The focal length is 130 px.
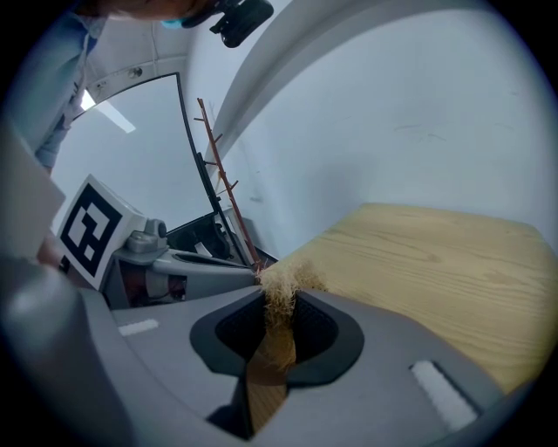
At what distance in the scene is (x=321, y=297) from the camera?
0.082 metres

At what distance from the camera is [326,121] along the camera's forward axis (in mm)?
397

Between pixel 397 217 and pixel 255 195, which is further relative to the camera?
pixel 255 195

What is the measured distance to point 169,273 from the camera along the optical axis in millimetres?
76

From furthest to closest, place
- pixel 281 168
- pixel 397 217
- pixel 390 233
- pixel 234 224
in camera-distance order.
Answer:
1. pixel 234 224
2. pixel 281 168
3. pixel 397 217
4. pixel 390 233

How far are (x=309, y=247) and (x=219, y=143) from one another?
1348mm

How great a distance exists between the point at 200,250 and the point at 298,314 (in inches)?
39.66

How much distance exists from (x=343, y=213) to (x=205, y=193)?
63.8cm

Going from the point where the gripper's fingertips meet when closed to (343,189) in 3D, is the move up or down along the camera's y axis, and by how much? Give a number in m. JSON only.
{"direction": "up", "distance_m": 0.175}

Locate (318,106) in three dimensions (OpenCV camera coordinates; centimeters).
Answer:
(13.9, -41.9, 38.3)

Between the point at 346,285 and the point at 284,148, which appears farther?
the point at 284,148

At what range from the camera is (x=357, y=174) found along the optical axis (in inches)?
16.00

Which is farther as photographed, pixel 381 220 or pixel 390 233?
pixel 381 220

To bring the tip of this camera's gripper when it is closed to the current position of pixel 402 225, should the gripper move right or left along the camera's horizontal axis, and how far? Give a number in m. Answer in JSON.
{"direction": "right", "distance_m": 0.299}

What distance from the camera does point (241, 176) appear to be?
3.761 feet

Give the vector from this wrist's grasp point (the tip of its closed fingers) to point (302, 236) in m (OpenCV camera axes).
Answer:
(0.145, 0.048, 0.725)

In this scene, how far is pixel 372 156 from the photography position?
1.118 ft

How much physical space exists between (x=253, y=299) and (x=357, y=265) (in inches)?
7.76

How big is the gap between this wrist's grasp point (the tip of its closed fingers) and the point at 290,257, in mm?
181

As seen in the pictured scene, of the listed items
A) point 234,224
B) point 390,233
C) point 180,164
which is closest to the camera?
point 390,233

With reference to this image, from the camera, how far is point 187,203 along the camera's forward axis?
543 millimetres

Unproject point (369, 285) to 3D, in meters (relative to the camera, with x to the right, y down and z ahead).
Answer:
(0.131, 0.097, 0.162)

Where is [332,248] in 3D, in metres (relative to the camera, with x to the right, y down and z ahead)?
(0.112, 0.060, 0.270)

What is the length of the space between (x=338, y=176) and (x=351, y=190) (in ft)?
0.241

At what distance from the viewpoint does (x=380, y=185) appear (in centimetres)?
36.1

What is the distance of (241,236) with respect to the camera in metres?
1.399

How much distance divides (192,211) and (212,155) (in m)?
1.017
